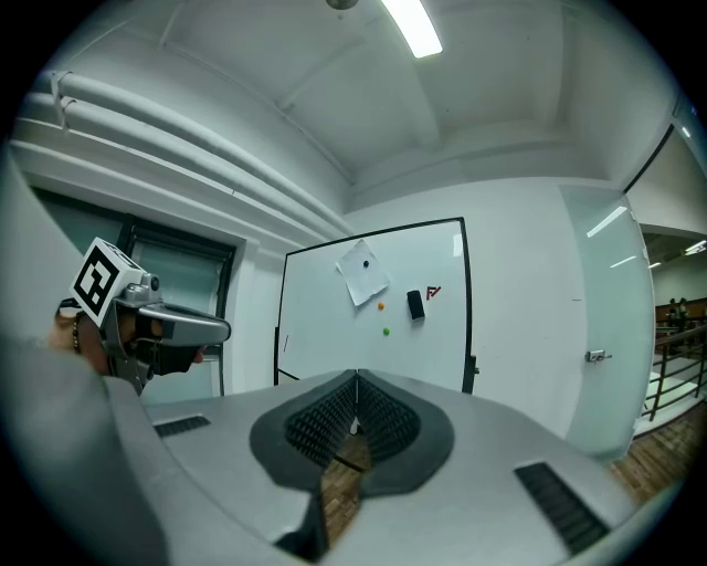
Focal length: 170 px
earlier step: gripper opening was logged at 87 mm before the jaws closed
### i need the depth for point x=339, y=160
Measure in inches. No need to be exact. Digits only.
81

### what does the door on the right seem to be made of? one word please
glass

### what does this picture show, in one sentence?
a fisheye view from a gripper facing a whiteboard in a white room, with a second handheld device off to the left.

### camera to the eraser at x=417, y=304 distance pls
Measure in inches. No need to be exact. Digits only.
25

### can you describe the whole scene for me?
a gripper with black ridged fingers points at a whiteboard in a white room, with a sheet of paper, a black block, small coloured dots and a red mark on the board. on the left, a hand holds another device with a black and white marker cube on it. there's a glass door on the right, with a railing and wooden floor beyond it.

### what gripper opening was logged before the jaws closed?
87 mm

